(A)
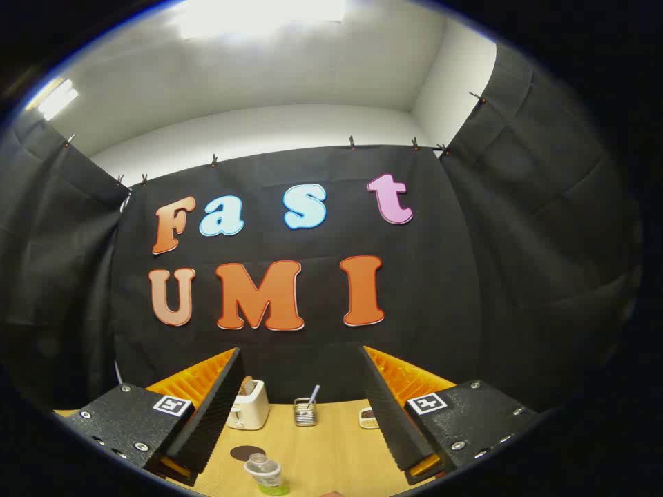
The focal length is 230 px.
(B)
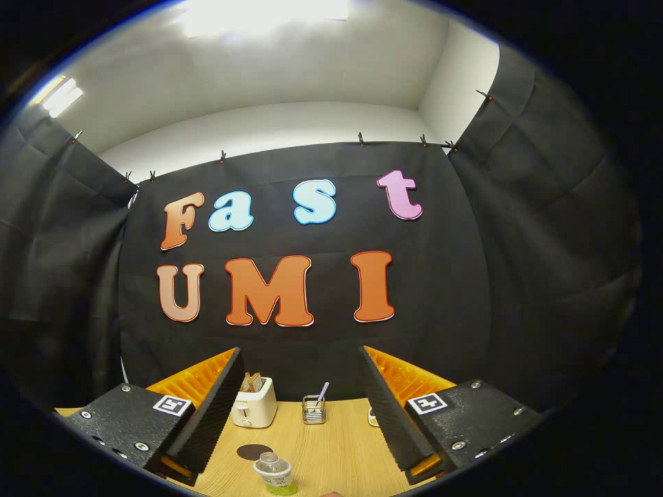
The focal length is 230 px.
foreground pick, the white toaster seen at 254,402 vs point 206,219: The white toaster seen at 254,402
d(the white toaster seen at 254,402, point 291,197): 0.923 meters
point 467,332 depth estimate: 0.741 meters
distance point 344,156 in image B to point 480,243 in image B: 0.834 meters
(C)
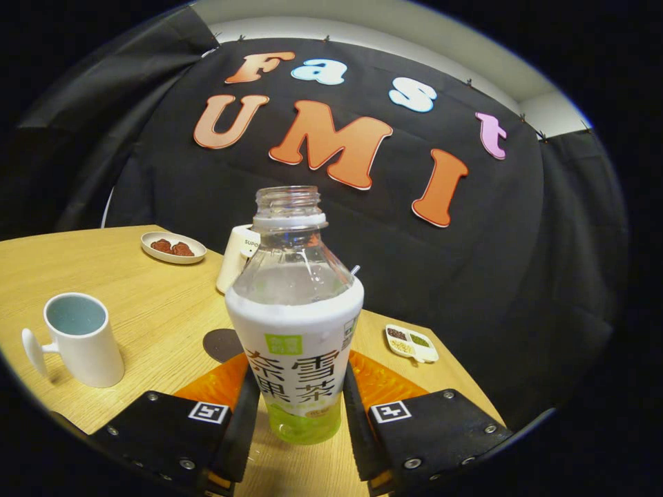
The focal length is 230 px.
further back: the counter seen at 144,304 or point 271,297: The counter seen at 144,304
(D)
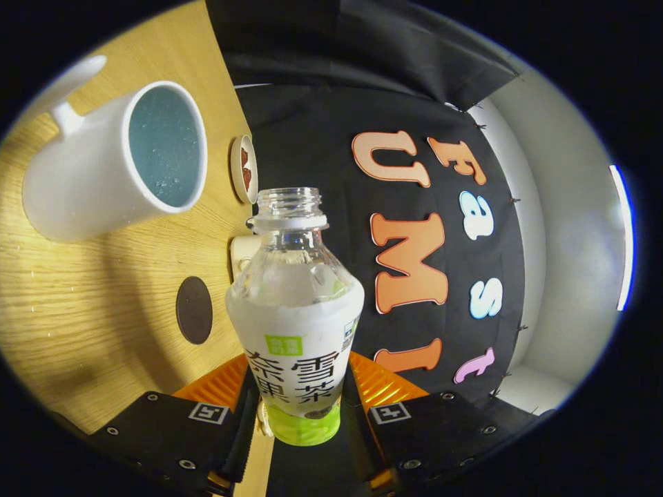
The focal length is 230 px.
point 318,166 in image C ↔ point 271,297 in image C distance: 0.659 meters
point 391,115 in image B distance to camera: 1.824 meters
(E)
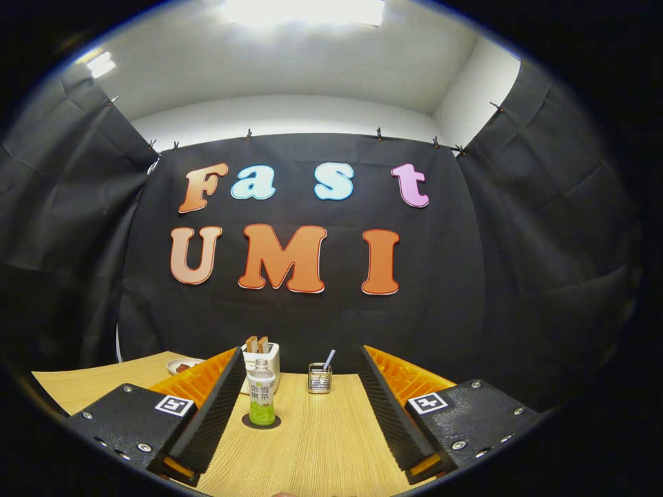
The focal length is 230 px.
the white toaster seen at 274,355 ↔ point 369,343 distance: 0.384 meters
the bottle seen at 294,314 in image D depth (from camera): 0.069 meters
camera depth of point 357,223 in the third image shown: 0.675 meters
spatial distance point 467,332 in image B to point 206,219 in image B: 1.299 meters
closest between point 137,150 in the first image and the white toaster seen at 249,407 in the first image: The white toaster seen at 249,407 in the first image
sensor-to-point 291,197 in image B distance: 0.984 meters
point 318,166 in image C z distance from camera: 0.655 meters
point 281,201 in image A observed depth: 0.992 meters
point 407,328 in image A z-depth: 0.788 meters
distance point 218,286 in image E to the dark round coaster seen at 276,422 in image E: 0.667 meters
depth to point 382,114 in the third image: 0.652 meters
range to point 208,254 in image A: 0.880 meters
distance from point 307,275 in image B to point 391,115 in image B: 2.040 meters
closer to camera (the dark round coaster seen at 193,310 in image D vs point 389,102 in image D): The dark round coaster seen at 193,310 in image D
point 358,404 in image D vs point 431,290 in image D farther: Point 431,290 in image D
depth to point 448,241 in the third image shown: 0.688 meters
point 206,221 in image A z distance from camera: 0.949 meters
